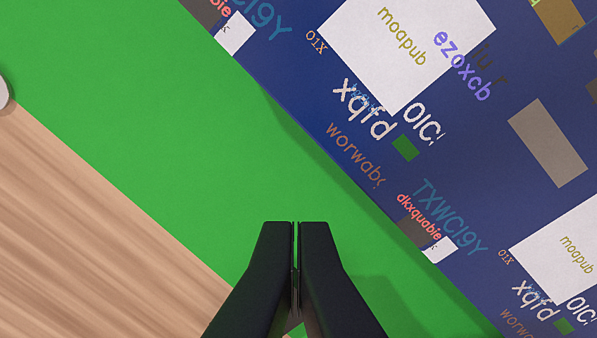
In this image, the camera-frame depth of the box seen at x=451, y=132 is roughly 0.091 metres.
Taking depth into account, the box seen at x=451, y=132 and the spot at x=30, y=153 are 0.170 metres apart.
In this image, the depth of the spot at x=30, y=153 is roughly 0.157 metres.
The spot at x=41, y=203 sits 0.167 metres from the camera.
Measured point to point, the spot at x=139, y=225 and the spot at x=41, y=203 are 0.046 metres apart.
